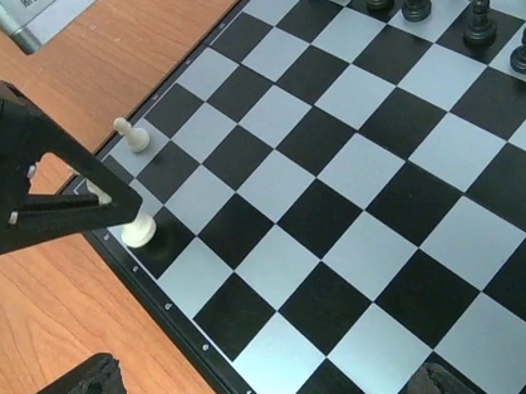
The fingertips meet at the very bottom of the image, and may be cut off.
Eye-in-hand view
Give the straight-line distance between the board near (379, 202) and the tool tip. (Unit: inches) Leave out the unit.

6.0

